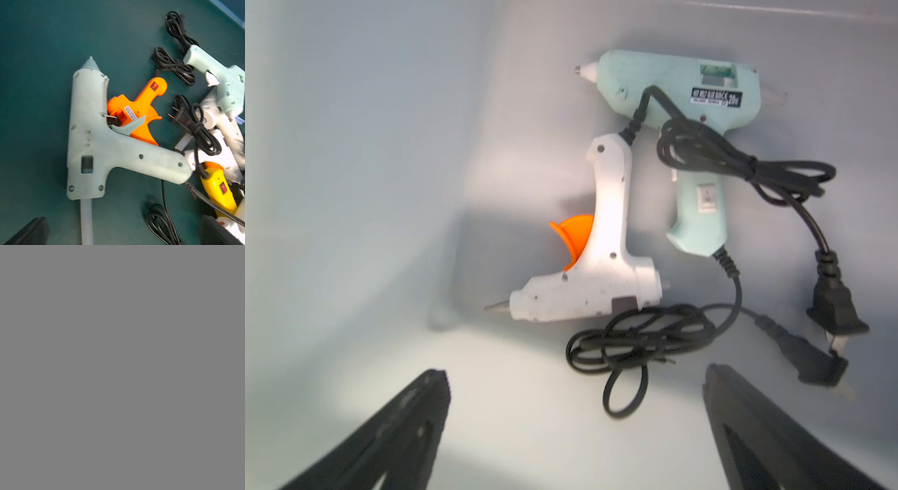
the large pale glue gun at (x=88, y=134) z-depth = 15.5 centimetres
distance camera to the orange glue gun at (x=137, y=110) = 20.5 centimetres
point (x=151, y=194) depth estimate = 20.3 centimetres
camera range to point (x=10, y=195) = 15.2 centimetres
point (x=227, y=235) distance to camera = 7.1 centimetres
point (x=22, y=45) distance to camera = 19.6 centimetres
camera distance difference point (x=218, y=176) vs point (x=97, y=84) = 3.5 centimetres
